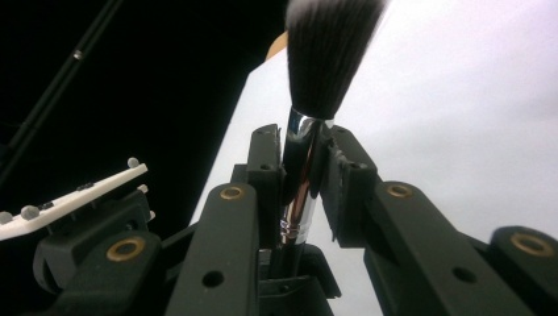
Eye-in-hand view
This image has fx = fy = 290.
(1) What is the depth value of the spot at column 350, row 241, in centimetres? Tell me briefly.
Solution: Estimated at 8.4 centimeters.
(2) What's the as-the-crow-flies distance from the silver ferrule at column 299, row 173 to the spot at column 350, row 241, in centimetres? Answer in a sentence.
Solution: My estimate is 2.6 centimeters.
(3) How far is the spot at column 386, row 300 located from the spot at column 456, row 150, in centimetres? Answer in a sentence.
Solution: I'd say 15.8 centimeters.
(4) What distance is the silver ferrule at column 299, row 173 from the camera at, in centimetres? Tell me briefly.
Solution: 9.2 centimeters, roughly.
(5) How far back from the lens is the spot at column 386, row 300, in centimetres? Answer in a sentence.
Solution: That's 6.8 centimeters.
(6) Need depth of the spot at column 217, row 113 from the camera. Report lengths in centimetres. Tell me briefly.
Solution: Roughly 119.1 centimeters.
